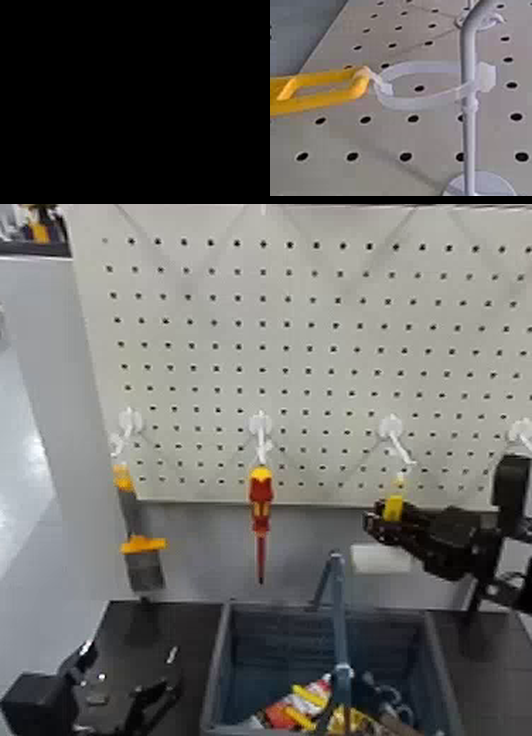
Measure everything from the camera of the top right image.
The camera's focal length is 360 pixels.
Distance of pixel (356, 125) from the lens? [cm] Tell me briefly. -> 21 centimetres or so.
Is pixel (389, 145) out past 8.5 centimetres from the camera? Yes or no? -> yes
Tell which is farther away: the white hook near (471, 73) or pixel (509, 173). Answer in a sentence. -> I'd go with pixel (509, 173).
